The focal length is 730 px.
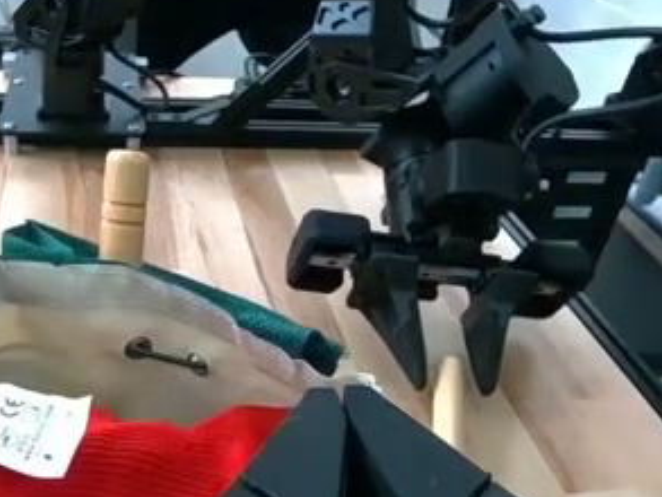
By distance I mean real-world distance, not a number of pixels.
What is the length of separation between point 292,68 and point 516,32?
27.7 centimetres

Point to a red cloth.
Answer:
(154, 486)

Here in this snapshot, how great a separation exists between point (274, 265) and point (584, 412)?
0.237m

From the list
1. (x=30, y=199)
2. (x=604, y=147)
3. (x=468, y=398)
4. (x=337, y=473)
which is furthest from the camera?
(x=604, y=147)

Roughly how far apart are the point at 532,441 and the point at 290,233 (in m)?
0.255

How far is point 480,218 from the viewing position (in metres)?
0.456

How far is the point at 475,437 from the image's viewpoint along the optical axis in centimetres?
42.7

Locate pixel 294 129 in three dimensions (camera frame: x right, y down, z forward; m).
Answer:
(-0.037, -0.114, 0.726)

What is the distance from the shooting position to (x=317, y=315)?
506mm

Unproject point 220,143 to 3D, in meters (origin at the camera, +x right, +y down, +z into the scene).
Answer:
(-0.108, -0.100, 0.709)

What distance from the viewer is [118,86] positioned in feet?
2.311

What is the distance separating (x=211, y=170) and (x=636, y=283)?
2.139 m

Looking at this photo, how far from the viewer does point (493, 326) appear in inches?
17.61

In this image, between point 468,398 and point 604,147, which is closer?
point 468,398

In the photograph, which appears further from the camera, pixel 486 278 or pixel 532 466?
pixel 486 278

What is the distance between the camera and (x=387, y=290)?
0.447m

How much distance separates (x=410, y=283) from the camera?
44.5 cm

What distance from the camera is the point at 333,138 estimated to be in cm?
74.0
